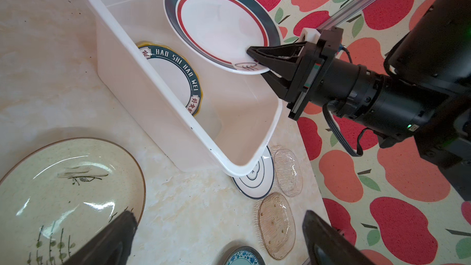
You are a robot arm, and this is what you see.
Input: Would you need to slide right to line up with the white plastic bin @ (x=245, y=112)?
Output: Yep
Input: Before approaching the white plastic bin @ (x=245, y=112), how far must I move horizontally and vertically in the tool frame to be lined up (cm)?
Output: 7.5 cm to the right, then 9.7 cm down
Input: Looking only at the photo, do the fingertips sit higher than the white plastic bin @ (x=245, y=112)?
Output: Nope
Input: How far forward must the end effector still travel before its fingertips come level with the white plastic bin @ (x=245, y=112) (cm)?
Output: 34.3 cm
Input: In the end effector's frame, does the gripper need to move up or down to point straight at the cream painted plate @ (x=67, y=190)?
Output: Down
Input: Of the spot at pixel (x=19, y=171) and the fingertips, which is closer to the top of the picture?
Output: The spot at pixel (x=19, y=171)
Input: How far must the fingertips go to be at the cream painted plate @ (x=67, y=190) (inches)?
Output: 11.3 in
